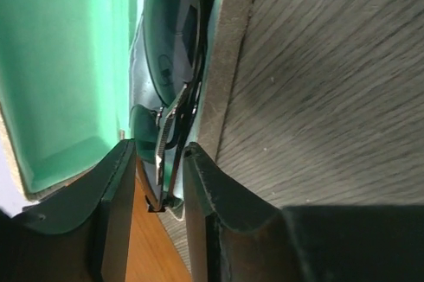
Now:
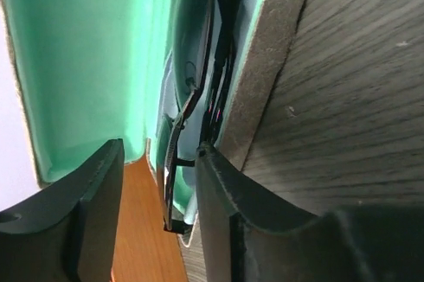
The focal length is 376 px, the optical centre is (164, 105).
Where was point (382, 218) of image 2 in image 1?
on the gripper
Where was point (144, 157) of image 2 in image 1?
hidden
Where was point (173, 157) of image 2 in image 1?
moved
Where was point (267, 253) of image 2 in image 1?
on the gripper
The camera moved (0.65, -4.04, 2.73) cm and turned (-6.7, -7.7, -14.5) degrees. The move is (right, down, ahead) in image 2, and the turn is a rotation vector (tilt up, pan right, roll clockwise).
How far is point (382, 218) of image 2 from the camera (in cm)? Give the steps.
Match in image 1: it moves with the camera, so can't triangulate
Estimated depth ≈ 3.3 cm
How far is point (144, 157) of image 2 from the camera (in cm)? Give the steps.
Match in image 1: hidden, so can't triangulate
Estimated depth ≈ 26.0 cm
